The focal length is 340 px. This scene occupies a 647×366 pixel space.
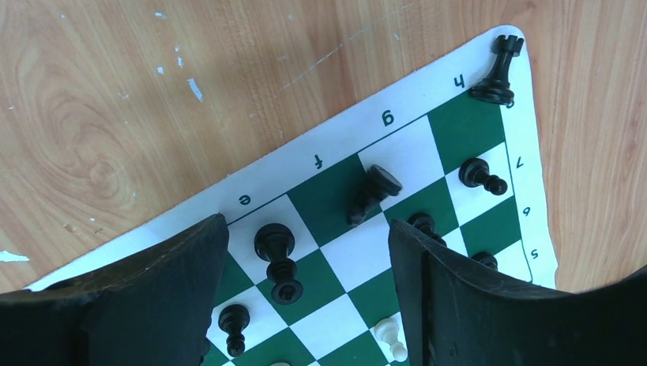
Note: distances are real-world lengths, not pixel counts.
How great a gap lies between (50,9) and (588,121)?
0.25m

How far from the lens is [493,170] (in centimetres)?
18.4

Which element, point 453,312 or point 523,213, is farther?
point 523,213

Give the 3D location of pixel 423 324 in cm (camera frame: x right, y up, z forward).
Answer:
(2.9, -4.1, 9.9)

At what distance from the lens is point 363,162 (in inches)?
6.26

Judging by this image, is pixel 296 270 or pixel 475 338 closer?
pixel 475 338

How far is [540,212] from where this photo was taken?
0.685ft

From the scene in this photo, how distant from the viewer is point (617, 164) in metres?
0.21

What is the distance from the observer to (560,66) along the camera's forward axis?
169 millimetres

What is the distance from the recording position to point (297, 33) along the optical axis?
0.13m

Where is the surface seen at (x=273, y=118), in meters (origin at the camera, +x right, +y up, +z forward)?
(-0.020, 0.027, 0.139)

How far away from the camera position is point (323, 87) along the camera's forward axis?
0.14 metres

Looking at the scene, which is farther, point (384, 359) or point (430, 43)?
point (384, 359)

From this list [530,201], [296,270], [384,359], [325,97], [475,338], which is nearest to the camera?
[475,338]

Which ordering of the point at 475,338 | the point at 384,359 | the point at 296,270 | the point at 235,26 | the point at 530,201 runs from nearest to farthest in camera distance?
the point at 475,338 < the point at 235,26 < the point at 296,270 < the point at 530,201 < the point at 384,359

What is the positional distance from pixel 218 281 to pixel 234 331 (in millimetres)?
46

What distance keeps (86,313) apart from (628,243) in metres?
0.33

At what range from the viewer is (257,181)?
14.8 cm

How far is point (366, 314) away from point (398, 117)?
0.12m

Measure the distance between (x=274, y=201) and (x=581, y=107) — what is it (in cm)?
17.2

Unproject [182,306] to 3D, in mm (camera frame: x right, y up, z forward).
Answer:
(-43, -37, 102)

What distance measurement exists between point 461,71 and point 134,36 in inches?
5.26

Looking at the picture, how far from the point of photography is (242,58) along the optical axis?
12.6cm
